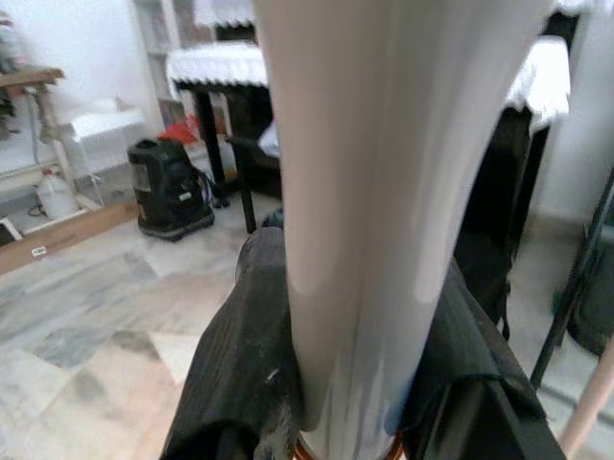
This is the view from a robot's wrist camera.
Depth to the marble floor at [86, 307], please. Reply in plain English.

128.5 cm from the camera.

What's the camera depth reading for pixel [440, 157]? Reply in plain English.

Depth: 5.5 cm.

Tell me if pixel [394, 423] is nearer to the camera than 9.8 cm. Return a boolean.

True

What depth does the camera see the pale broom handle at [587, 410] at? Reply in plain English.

Around 42.4 cm.

